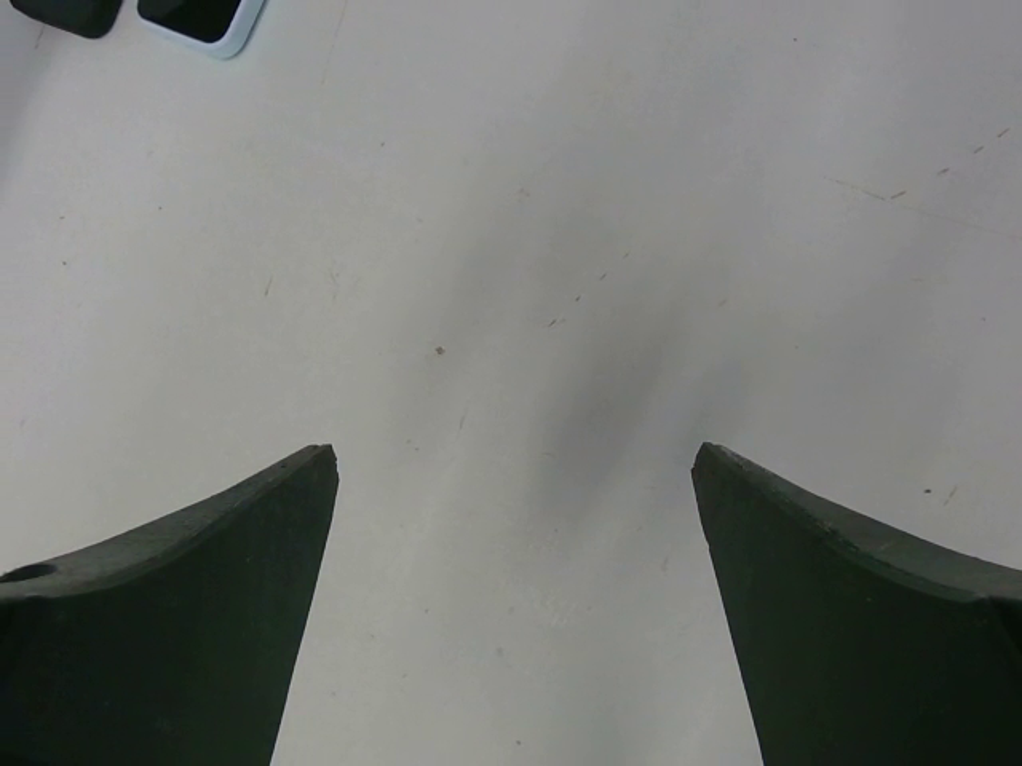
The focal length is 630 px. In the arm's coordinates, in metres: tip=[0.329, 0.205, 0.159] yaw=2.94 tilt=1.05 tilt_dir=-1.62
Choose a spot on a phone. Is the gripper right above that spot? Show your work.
Phone: at (214, 27)
Spot straight below the gripper: (593, 465)
Error right in the image ≈ -0.201 m
Error up in the image ≈ 0.241 m
Image right, in the arm's axes = (cos(yaw), sin(yaw)) = (cos(2.94), sin(2.94)) = (-0.980, 0.200)
Image up, in the arm's axes = (-sin(yaw), cos(yaw)) = (-0.200, -0.980)
Move = error right · image right + error up · image up = -0.201 · (-0.980, 0.200) + 0.241 · (-0.200, -0.980) = (0.149, -0.276) m
Goal = tip + move = (0.329, 0.205) + (0.149, -0.276) = (0.478, -0.071) m
Distance to move = √(0.149² + (-0.276)²) = 0.314 m
Lined up (within 0.02 m)? 0.314 ≥ 0.02, so no
